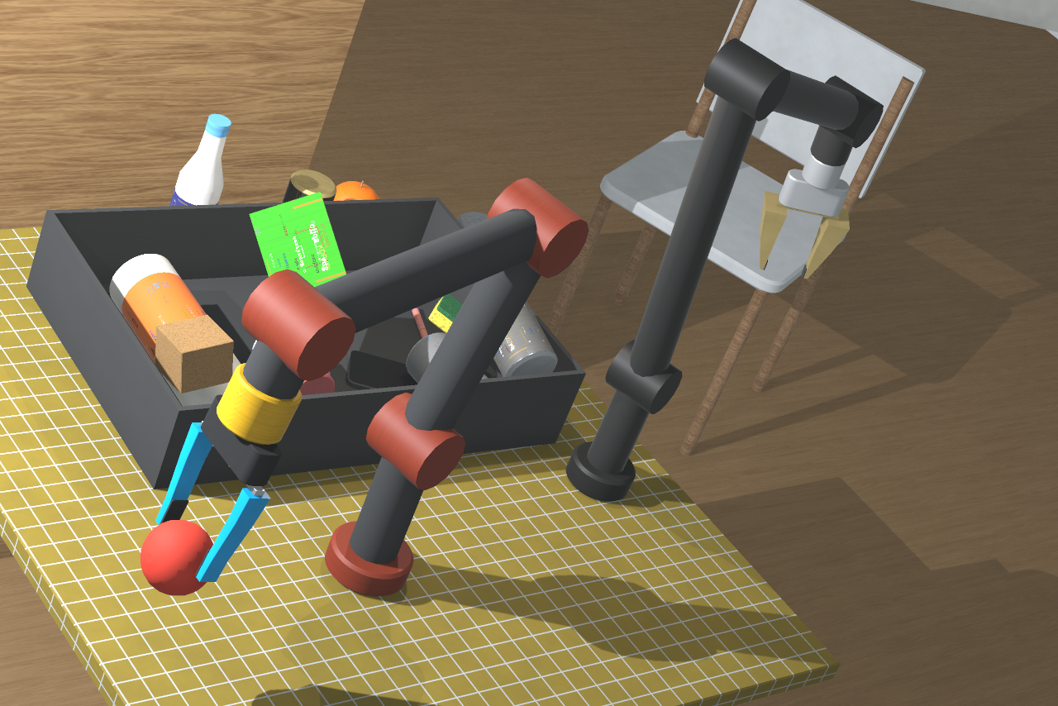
Can you tell how much farther the camera is from the surface at column 17, row 196 than from the surface at column 92, row 345?
=> 59 centimeters
I'd like to know how much farther the pen near column 419, row 322 is than the box near column 193, row 354 from where the camera is.
=> 47 centimeters
From the camera, how far is the surface at column 292, row 512?
=> 277 centimeters
hey which is further back, the surface at column 211, row 288 or the surface at column 849, row 73
=> The surface at column 849, row 73
